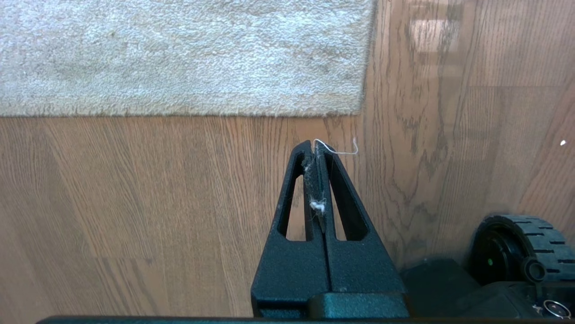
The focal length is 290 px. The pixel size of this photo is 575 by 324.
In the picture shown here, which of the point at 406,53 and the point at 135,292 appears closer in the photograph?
the point at 406,53

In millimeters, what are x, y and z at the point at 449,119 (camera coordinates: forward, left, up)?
(429, -239, 67)

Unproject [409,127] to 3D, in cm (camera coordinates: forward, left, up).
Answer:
(43.6, -18.3, 5.5)

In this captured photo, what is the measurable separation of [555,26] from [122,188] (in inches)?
26.77

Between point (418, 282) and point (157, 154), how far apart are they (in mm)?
472

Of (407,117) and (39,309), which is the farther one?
(39,309)

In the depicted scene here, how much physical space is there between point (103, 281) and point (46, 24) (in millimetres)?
476

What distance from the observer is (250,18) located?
1.225 feet

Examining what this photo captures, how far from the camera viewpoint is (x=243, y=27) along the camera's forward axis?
0.38 metres

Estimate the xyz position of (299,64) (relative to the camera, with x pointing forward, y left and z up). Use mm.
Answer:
(387, -15, 132)

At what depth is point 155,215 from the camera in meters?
0.52

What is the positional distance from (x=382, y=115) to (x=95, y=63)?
0.42 metres

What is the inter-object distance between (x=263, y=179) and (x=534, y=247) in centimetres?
39.2

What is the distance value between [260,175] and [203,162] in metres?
0.09

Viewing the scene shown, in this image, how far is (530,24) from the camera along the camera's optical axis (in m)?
0.37

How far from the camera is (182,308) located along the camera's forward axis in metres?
0.61

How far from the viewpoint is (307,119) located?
0.44 m

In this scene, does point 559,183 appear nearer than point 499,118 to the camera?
No

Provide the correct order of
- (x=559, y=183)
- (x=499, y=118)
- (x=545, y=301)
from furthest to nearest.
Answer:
(x=559, y=183) → (x=499, y=118) → (x=545, y=301)

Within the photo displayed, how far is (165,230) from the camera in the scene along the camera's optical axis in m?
0.53

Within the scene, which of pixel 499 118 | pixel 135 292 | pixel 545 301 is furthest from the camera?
pixel 135 292

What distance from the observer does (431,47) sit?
1.280 feet

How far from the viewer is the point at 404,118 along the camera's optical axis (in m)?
0.43
